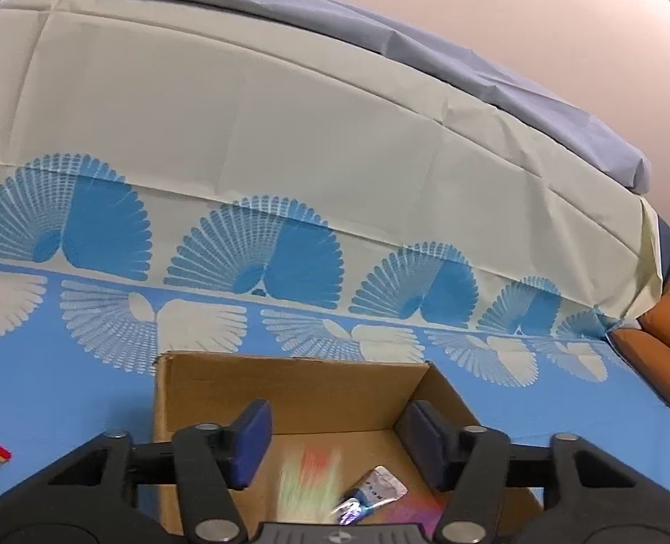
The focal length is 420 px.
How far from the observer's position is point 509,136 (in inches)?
28.29

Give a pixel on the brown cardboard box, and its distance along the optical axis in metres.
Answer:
(293, 391), 0.376 metres

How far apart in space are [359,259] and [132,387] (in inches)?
15.53

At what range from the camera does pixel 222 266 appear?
0.584 metres

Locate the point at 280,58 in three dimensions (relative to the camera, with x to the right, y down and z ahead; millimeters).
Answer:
(-77, -301, 532)

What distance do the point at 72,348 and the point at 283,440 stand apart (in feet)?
0.926

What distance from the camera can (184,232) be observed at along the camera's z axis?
54.8 cm

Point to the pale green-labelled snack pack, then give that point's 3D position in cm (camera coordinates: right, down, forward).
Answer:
(311, 484), at (-2.3, 20.1, 36.2)

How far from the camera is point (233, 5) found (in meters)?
0.492

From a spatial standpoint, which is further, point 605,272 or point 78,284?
point 605,272

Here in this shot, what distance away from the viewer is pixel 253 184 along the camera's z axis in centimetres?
57.0

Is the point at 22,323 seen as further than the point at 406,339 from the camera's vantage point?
No

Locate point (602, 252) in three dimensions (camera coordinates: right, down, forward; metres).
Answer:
(0.690, -0.065, 0.928)

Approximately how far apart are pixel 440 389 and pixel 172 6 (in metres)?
0.590

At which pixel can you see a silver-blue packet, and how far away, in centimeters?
(375, 493), 35.7 centimeters

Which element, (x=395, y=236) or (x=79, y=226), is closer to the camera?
(x=79, y=226)

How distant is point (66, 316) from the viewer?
1.543 ft

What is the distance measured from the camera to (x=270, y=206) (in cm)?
58.9

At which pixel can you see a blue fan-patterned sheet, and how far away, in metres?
(73,338), 0.449 metres

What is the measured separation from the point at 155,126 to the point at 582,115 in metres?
0.929

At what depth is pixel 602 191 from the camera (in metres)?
0.878
